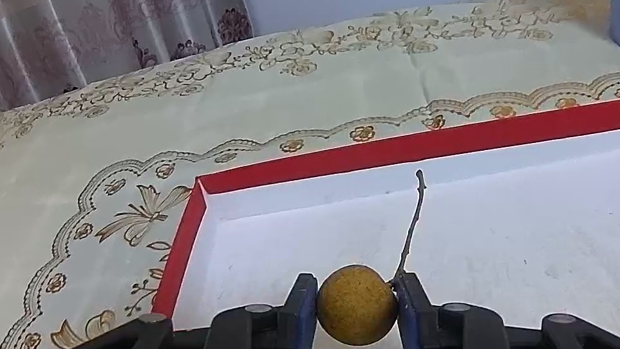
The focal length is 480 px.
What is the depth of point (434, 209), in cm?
27.0
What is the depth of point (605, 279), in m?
0.21
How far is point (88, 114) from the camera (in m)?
0.49
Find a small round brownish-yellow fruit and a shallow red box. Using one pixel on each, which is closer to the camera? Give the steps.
Small round brownish-yellow fruit: at (358, 306), depth ≈ 12.8 cm
Shallow red box: at (490, 134), depth ≈ 27.4 cm
Compare the depths: 12.8 < 27.4
Answer: small round brownish-yellow fruit
